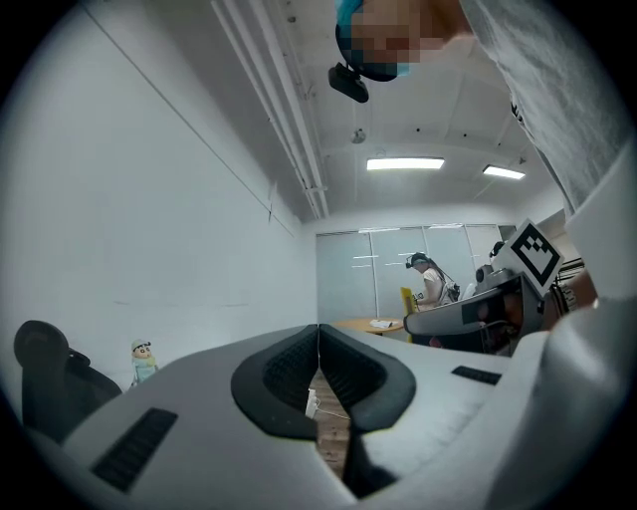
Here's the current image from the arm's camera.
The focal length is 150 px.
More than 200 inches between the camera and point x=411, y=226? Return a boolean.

False

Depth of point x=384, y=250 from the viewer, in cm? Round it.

Around 264 centimeters

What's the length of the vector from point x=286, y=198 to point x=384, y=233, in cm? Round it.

Around 192 centimeters

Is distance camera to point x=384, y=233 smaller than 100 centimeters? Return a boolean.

False

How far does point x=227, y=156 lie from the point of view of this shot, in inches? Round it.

Around 40 inches

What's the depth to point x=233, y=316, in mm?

Around 1035 millimeters

